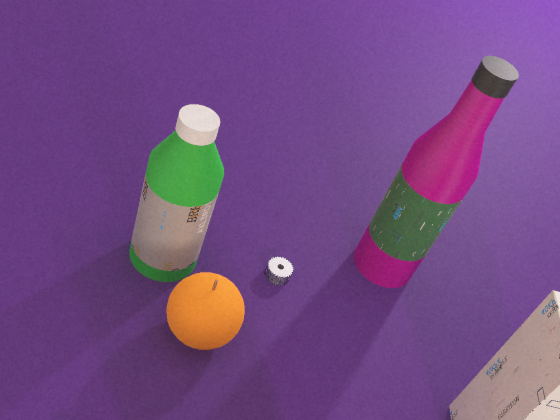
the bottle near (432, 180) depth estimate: 23 inches.
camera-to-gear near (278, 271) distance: 25 inches.
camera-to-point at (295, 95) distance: 33 inches.
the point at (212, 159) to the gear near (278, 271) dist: 6 inches.
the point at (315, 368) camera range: 23 inches.
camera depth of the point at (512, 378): 20 inches.
